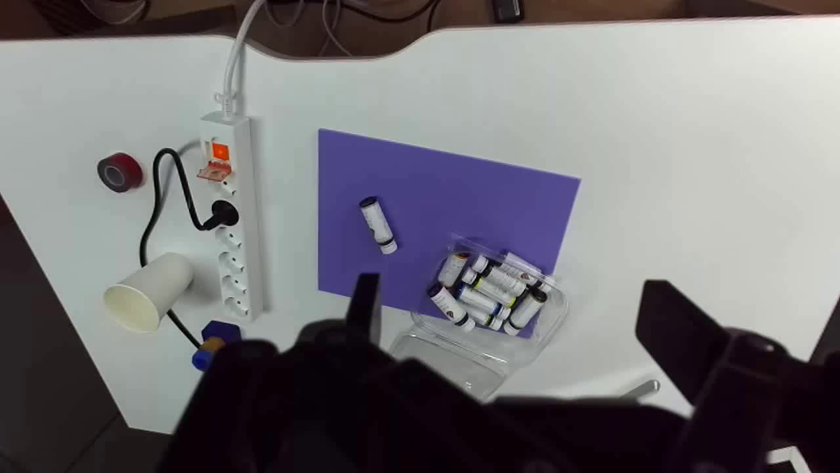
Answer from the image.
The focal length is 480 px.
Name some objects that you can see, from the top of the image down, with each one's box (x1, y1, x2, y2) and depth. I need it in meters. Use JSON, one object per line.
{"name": "white power strip", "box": [200, 111, 264, 323], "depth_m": 0.606}
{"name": "purple sheet", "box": [318, 129, 579, 317], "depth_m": 0.625}
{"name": "red tape roll", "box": [97, 152, 142, 193], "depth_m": 0.684}
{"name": "small white bottle", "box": [359, 196, 398, 254], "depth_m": 0.627}
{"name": "black power plug", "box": [201, 200, 239, 231], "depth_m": 0.652}
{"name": "clear plastic container", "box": [390, 236, 570, 400], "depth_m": 0.756}
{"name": "small white bottle", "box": [499, 252, 543, 285], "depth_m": 0.622}
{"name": "white paper cup", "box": [103, 253, 193, 332], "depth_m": 0.731}
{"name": "small white bottle", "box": [438, 253, 469, 287], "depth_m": 0.637}
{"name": "small white bottle", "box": [472, 256, 527, 296], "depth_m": 0.638}
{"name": "small white bottle", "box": [461, 268, 516, 307], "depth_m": 0.646}
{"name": "small white bottle", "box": [427, 283, 475, 332], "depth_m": 0.653}
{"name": "small white bottle", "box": [455, 284, 502, 313], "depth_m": 0.662}
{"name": "small white bottle", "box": [503, 289, 547, 336], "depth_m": 0.651}
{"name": "small white bottle", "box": [465, 305, 504, 330], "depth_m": 0.692}
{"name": "blue plastic part", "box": [201, 321, 242, 344], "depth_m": 0.841}

